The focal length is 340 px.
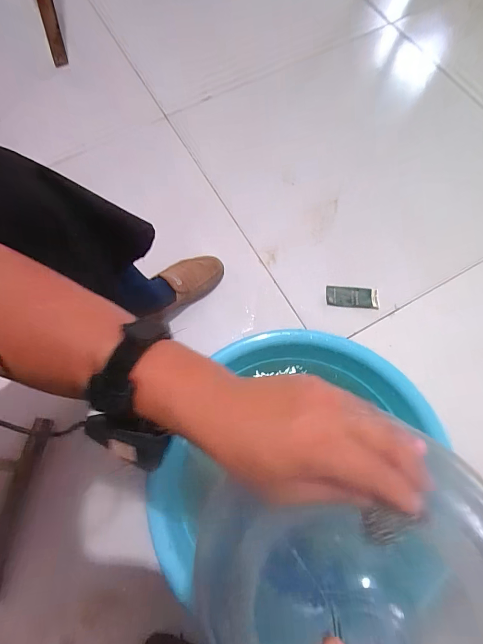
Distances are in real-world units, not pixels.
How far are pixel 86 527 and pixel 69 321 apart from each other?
562 mm

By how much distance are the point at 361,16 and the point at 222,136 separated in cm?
51.9

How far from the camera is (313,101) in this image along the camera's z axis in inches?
45.20

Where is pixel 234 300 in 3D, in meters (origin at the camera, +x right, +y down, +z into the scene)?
(-0.020, -0.056, 0.906)

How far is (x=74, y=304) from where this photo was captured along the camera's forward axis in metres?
0.26

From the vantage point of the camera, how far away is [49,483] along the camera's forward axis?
646 millimetres

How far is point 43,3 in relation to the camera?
101.7 cm

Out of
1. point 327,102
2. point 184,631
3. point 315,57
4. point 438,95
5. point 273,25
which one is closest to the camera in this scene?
point 184,631

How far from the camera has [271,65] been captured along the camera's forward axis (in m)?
0.96

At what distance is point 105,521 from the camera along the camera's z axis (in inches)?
25.50

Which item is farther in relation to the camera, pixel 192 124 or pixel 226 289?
pixel 192 124

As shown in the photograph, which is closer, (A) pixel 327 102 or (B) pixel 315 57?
(B) pixel 315 57

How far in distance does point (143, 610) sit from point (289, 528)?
20.93 inches

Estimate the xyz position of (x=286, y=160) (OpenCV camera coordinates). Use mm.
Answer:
(168, -598, 1276)

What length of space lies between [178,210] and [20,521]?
1232mm

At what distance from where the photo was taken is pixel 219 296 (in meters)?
0.92

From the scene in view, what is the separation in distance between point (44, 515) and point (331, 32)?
1.42m

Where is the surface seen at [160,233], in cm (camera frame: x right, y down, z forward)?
(-36.2, -39.4, 153.4)

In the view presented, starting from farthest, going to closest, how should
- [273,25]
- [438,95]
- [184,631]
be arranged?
[438,95]
[273,25]
[184,631]

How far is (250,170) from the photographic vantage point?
137.1 centimetres

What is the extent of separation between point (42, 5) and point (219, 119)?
0.59 metres

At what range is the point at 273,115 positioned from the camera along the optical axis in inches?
45.38

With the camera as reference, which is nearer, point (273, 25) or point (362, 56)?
point (273, 25)
